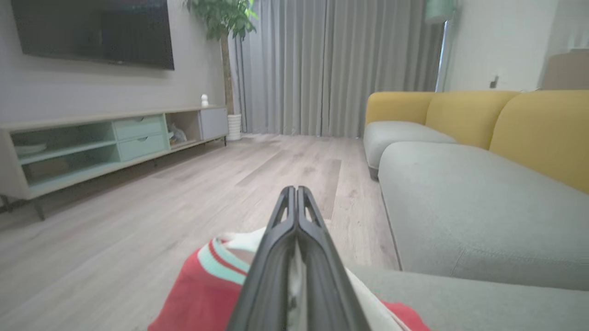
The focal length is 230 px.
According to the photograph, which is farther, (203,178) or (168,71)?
(168,71)

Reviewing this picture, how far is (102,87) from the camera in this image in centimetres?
167.5

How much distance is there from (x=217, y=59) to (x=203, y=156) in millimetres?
1542

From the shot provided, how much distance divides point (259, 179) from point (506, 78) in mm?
2000

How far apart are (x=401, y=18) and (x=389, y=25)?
0.534 ft

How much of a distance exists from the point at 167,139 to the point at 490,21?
9.672 feet

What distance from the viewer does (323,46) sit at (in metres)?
3.173

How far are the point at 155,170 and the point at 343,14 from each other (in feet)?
9.973

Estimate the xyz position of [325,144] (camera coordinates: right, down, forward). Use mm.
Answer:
(406, -419, 2970)

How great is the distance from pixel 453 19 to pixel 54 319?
397.0cm

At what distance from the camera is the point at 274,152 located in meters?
2.532

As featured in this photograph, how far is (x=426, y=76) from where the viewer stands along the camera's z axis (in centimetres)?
300.4

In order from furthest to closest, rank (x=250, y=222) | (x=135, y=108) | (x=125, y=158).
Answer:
1. (x=135, y=108)
2. (x=125, y=158)
3. (x=250, y=222)

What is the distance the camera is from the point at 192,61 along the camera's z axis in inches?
101.26

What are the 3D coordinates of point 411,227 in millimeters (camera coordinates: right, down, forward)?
(345, 152, 660)

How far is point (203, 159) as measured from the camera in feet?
7.333

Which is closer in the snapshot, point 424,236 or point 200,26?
point 424,236

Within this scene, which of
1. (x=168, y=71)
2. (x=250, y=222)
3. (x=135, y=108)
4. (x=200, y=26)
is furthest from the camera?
(x=200, y=26)

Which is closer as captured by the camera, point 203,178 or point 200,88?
point 203,178

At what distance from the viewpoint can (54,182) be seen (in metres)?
1.188

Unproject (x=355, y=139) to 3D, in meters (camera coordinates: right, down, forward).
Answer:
(0.880, -0.532, 3.289)

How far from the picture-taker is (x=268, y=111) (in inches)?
142.31

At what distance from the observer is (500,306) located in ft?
0.887
